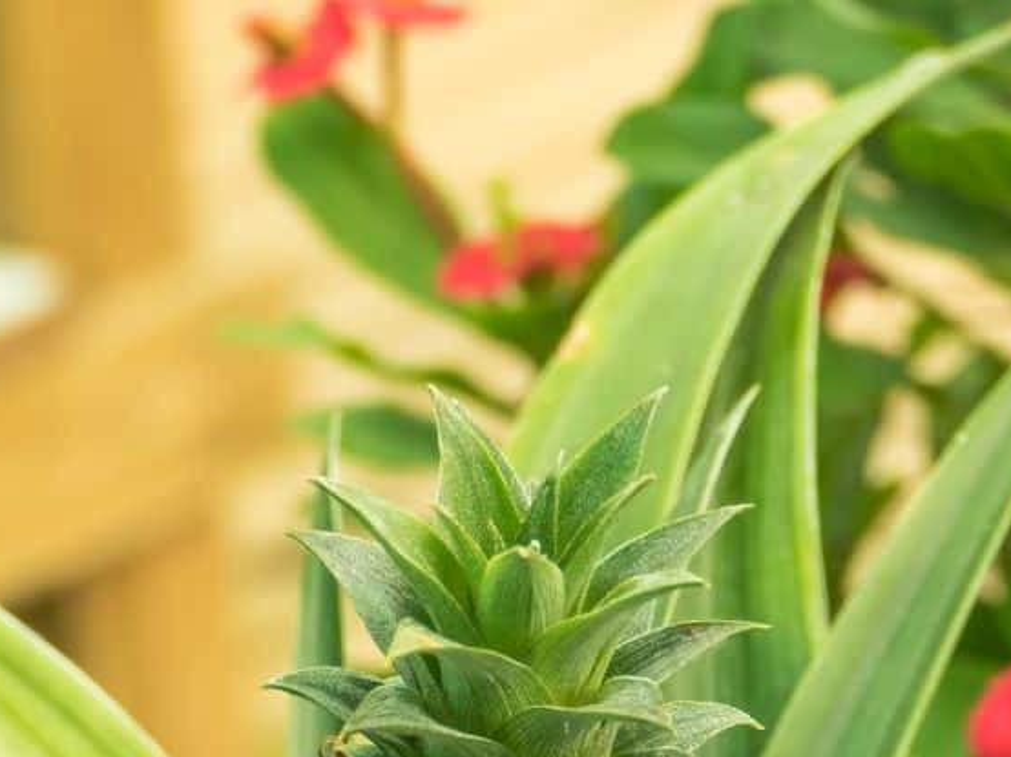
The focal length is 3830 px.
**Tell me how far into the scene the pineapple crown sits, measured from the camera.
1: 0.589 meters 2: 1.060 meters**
1

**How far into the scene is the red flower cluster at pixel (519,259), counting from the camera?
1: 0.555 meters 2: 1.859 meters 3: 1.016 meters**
3

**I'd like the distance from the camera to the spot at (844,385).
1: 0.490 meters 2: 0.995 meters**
2

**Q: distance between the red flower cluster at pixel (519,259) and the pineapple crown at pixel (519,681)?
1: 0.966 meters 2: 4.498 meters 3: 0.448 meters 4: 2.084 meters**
3

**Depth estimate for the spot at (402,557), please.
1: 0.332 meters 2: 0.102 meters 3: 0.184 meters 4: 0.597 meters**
4

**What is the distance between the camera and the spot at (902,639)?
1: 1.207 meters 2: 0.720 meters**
2

